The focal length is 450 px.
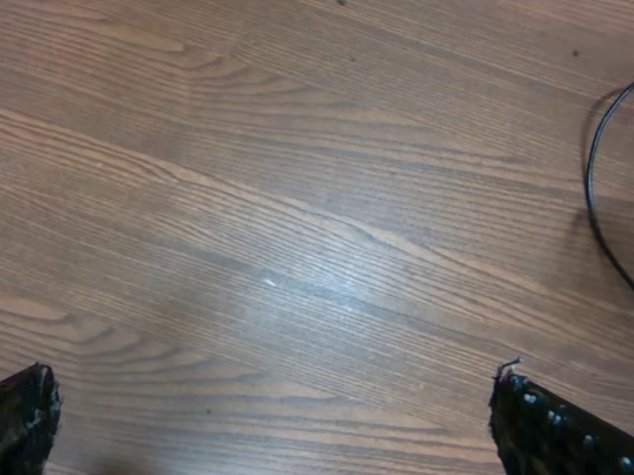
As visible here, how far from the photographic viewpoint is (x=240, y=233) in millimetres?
422

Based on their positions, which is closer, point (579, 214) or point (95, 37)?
point (95, 37)

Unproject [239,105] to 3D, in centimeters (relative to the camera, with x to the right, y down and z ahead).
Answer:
(-7.8, -13.2, 44.3)

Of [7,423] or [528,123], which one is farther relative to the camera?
[528,123]

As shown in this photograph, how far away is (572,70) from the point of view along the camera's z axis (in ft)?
1.689

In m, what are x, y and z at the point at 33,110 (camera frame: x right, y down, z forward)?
(-0.272, -0.122, 0.407)

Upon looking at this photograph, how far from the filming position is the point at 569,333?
46.3 cm

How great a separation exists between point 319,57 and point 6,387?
450 millimetres

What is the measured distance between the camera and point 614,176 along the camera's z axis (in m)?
0.501

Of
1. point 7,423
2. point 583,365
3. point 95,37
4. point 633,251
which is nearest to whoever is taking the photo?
point 7,423

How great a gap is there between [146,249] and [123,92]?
158mm

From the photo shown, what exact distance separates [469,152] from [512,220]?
0.083m

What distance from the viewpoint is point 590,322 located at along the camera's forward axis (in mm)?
469

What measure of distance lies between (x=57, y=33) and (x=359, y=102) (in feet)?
1.018

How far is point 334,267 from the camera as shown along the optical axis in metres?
0.433

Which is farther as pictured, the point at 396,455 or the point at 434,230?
the point at 434,230

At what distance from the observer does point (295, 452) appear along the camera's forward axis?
40.0 centimetres

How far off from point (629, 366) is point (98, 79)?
59.9cm

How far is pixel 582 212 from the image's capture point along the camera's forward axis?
488 millimetres

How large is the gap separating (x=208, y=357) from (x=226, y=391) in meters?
0.035

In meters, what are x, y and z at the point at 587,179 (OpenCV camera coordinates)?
(0.285, -0.061, 0.494)

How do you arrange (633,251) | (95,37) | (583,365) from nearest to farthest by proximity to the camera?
(95,37)
(583,365)
(633,251)

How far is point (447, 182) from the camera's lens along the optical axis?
46.7 cm
